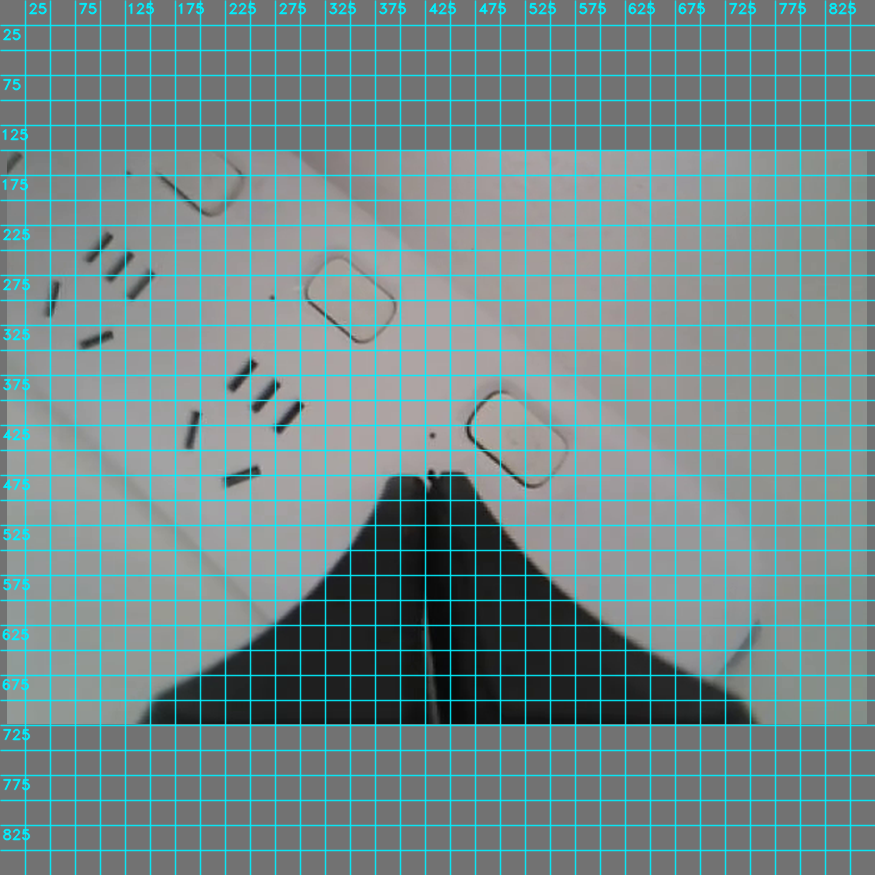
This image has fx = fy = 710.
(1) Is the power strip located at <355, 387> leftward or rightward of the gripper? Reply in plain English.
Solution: In the photo, the power strip located at <355, 387> is found to the left of the gripper.
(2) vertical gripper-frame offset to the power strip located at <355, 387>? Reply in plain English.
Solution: In tool coordinates, the vertical delta from the gripper's pointing axis to the power strip located at <355, 387> is 1.8 cm up.
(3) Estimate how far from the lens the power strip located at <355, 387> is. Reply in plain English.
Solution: Seen from the camera, the power strip located at <355, 387> lies at a depth of 14.3 cm.
